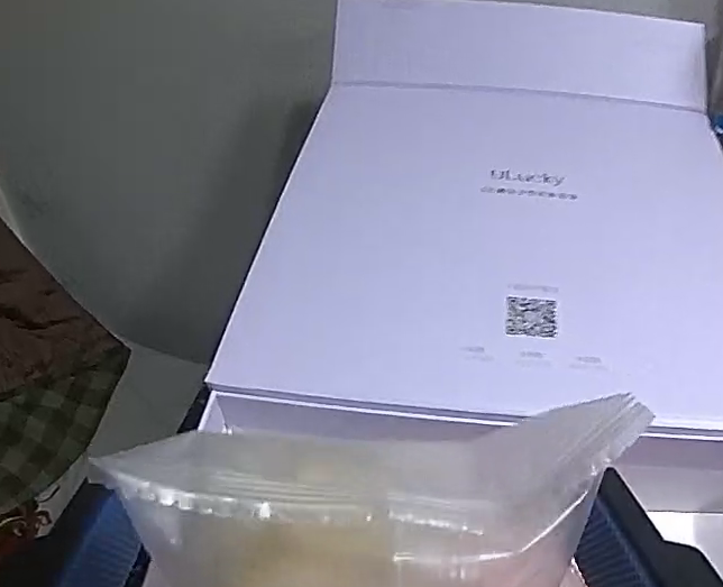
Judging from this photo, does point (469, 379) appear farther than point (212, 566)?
Yes

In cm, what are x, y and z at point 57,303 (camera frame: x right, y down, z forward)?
(-31.9, 1.1, 67.7)

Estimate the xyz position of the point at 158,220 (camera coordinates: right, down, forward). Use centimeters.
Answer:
(-19.8, -7.1, 65.2)

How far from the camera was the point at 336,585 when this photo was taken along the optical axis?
10.4cm

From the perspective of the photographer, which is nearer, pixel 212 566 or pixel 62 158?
pixel 212 566

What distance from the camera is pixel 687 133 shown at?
34.5 cm

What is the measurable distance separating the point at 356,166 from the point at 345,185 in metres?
0.015

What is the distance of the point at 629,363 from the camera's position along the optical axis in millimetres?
235

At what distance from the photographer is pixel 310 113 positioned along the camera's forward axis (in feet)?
1.702

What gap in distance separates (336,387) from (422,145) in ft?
0.506

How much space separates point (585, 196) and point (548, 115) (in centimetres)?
7.6

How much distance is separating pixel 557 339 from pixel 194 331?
577 mm

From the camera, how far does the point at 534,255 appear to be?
0.909 ft

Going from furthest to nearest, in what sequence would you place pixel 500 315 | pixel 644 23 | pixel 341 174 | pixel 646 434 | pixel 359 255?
pixel 644 23
pixel 341 174
pixel 359 255
pixel 500 315
pixel 646 434

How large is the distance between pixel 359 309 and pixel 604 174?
146 mm

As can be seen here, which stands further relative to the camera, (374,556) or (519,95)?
(519,95)

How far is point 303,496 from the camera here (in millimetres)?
100

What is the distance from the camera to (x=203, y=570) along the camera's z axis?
104mm

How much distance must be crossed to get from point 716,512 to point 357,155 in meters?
0.234

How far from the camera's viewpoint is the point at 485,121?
0.354 metres

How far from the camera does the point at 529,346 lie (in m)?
0.243

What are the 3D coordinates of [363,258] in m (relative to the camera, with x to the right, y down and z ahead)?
(0.001, -0.014, 0.281)

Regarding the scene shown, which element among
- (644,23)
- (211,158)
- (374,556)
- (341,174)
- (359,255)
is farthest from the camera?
(211,158)
